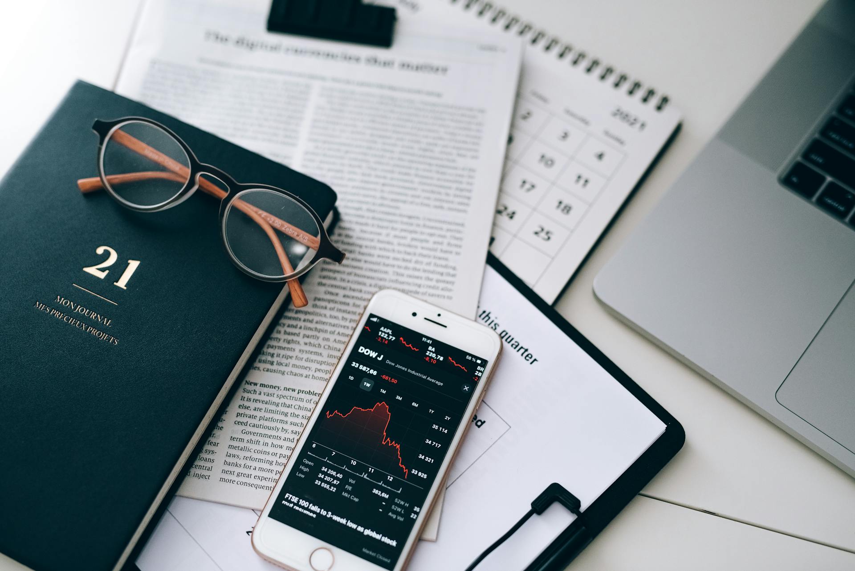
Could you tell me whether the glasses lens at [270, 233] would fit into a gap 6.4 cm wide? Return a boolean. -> True
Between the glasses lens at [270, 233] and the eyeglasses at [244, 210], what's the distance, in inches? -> Looks like 0.7 in.
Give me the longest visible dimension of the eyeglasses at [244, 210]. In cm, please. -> That's around 13.7 cm.
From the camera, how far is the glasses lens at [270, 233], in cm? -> It's roughly 34.3 cm from the lens.
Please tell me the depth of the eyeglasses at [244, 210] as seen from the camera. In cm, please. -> Depth: 34.4 cm.
